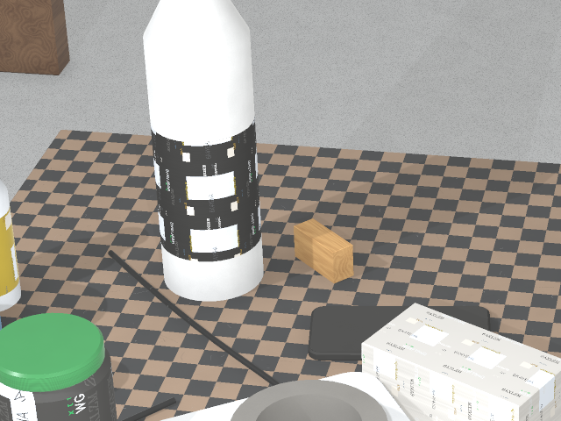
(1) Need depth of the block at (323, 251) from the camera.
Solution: Approx. 5.4ft.
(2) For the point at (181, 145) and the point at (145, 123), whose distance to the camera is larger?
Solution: The point at (145, 123).
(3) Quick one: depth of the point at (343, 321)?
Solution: Approx. 5.2ft.
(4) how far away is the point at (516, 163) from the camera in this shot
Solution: Approx. 6.0ft.
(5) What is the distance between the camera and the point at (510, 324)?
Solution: Approx. 5.2ft.
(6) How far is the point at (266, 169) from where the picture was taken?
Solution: Approx. 6.0ft.
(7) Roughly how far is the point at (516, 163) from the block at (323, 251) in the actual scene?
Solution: Approx. 0.9ft.
